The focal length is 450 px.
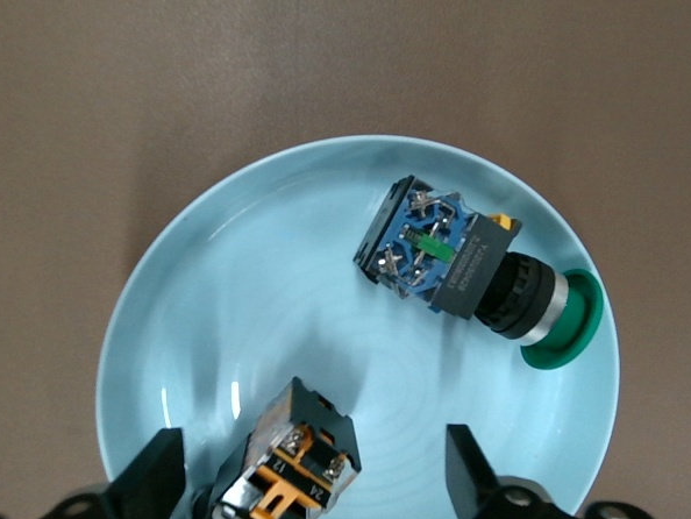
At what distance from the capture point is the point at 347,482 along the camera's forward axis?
0.479 feet

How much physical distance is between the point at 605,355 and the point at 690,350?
5.7cm

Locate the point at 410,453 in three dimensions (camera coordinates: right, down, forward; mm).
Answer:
(26, 78, 180)

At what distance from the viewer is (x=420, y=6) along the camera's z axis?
6.35 inches

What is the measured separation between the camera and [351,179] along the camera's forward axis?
15.9 centimetres

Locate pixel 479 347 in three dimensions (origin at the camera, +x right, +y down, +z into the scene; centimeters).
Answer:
(5.3, 3.4, 17.6)

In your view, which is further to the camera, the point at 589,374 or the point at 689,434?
the point at 689,434

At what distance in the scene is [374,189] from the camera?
162mm

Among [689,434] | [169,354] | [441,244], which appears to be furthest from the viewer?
[689,434]

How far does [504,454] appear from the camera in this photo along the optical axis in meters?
0.184

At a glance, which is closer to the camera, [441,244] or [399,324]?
[441,244]

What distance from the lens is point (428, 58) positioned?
0.538 feet

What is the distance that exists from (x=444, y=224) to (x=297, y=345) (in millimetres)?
71

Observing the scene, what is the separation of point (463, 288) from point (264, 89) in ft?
0.317

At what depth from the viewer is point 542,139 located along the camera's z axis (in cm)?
17.2

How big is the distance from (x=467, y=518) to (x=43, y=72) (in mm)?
190

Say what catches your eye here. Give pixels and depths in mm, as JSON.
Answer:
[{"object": "orange switch", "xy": [283, 470], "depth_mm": 139}, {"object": "green-capped switch", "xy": [469, 274], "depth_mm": 142}]

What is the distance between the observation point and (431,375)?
17.6 centimetres
